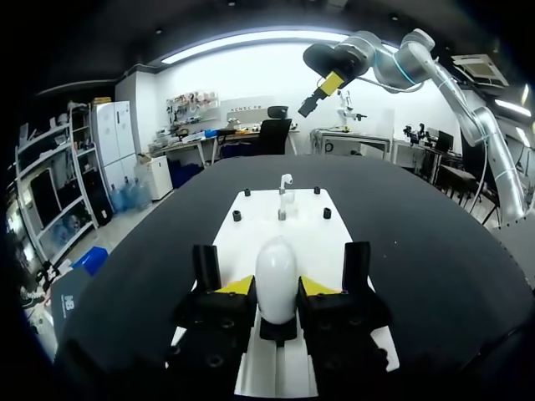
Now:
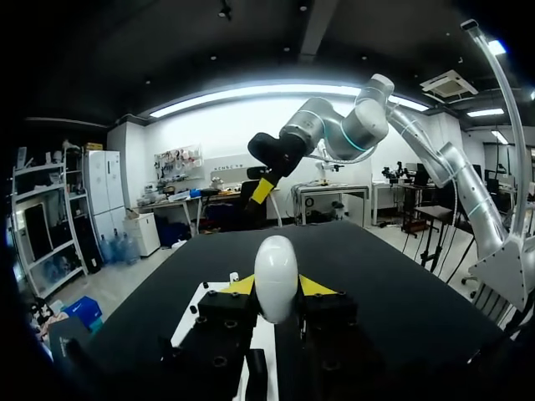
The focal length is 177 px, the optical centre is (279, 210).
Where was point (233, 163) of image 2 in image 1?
[251, 104]
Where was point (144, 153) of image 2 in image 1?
[155, 99]
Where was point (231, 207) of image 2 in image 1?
[249, 146]
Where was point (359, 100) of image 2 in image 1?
[408, 41]
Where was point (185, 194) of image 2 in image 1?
[199, 134]
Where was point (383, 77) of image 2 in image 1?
[424, 32]
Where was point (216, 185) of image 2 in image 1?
[233, 126]
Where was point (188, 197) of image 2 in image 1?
[203, 137]
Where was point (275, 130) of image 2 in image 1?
[297, 74]
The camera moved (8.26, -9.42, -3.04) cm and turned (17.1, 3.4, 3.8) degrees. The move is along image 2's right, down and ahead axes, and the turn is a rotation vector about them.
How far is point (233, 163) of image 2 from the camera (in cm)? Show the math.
Same point in image 1: (251, 104)
Lens distortion: too large to triangulate
Estimated depth ≈ 299.5 cm
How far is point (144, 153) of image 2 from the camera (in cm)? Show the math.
Same point in image 1: (155, 99)
Lens distortion: too large to triangulate
Estimated depth ≈ 287.7 cm
